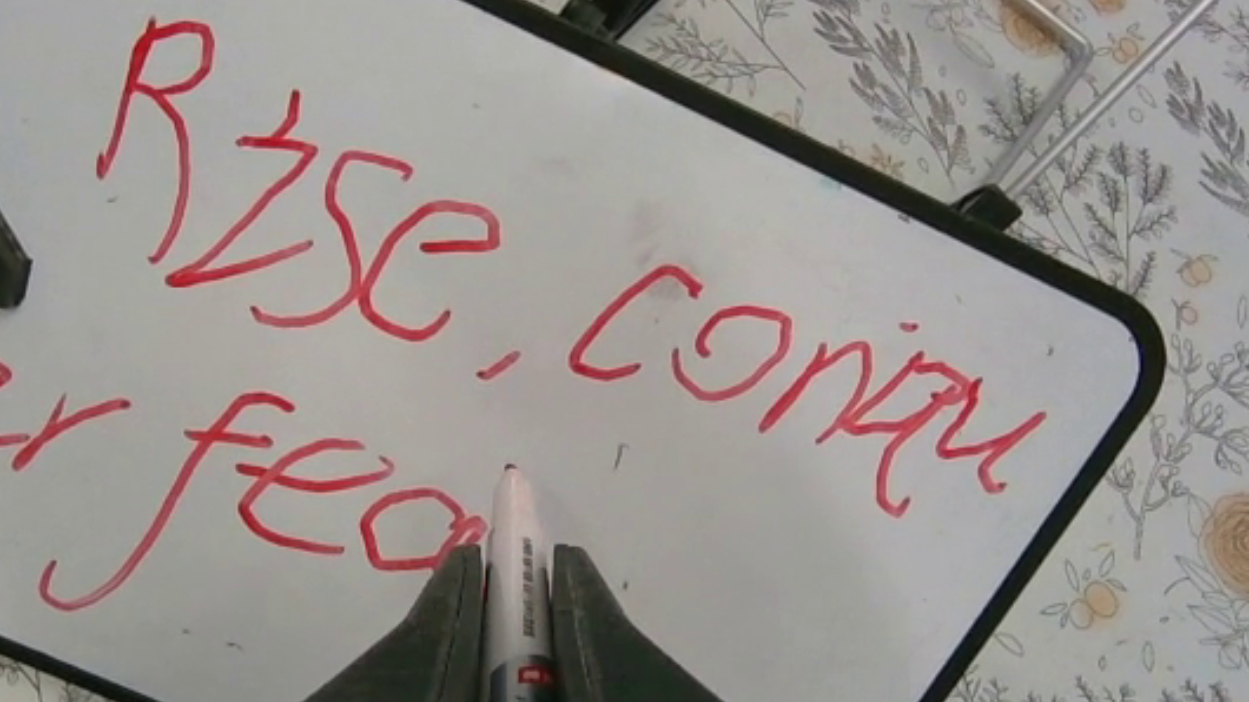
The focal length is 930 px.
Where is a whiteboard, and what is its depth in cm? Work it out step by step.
Location: (767, 557)
Endpoints: (4, 214), (1010, 606)
Apparent span = sqrt((1010 - 4)**2 + (606 - 214)**2) = 1080 px
Actual span ~ 25.5 cm
Distance = focal length * actual span / apparent span = 930 * 25.5 / 1080 = 22.0 cm
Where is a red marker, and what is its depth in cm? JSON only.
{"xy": [512, 606], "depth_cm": 12.6}
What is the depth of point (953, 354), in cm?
20.9
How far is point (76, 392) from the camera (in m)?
0.223
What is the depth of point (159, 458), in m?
0.228
